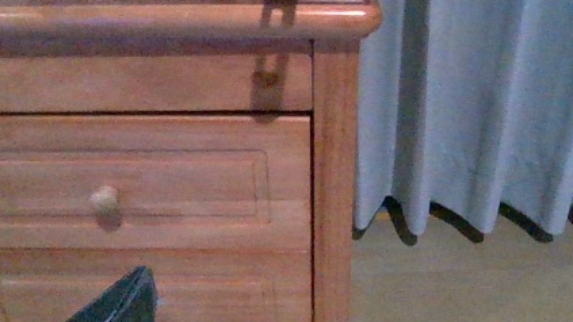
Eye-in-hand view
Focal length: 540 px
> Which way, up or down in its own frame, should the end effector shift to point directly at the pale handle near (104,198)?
down
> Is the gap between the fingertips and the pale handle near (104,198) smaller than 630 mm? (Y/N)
Y
